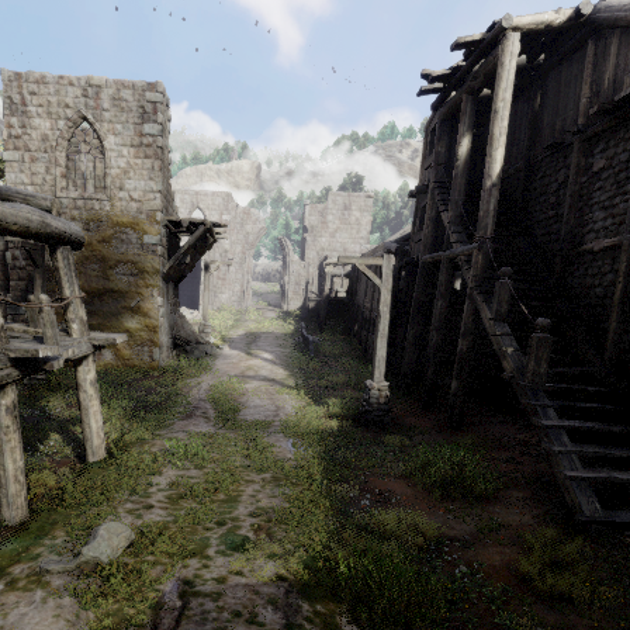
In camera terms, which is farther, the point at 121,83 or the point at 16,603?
the point at 121,83

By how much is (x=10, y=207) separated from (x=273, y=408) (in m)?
8.63

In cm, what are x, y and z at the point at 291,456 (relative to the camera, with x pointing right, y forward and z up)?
(-54, 966, -315)

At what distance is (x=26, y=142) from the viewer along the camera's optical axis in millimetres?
17238

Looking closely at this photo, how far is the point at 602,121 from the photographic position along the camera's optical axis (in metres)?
12.0

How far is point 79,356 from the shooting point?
8281mm

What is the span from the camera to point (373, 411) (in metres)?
12.8

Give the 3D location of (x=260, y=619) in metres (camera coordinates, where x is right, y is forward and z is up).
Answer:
(-0.59, 4.51, -3.31)

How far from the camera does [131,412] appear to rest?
12.3 metres

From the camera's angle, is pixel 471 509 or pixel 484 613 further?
pixel 471 509

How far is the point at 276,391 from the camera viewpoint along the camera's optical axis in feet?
50.6

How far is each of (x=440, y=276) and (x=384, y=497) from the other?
8.75 m

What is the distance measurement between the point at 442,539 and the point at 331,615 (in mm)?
2666

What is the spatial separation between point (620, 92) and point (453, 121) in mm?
6202

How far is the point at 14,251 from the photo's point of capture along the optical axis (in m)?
17.2

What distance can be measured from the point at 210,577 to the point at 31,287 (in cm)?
1647

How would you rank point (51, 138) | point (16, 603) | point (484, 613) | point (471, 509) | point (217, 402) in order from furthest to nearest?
point (51, 138)
point (217, 402)
point (471, 509)
point (484, 613)
point (16, 603)

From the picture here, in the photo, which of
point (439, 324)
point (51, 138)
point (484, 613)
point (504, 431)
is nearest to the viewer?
point (484, 613)

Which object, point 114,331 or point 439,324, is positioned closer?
point 439,324

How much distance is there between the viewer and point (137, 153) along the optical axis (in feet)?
58.9

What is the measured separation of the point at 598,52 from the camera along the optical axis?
12.7 m

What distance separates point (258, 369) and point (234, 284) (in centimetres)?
2471

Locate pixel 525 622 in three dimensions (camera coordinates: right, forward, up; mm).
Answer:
(2302, 4881, -3403)
